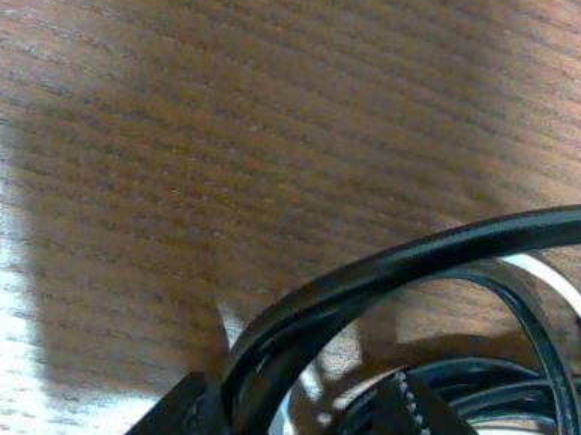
distance camera to the spot at (x=334, y=383) (meters): 0.10
the spot at (x=437, y=18) camera distance (meters): 0.09
estimated depth of the spot at (x=192, y=24) (meters): 0.08
the spot at (x=521, y=398) to the spot at (x=416, y=207) straight line (meters): 0.05
est. distance the spot at (x=192, y=24) to the spot at (x=99, y=408) (meters): 0.07
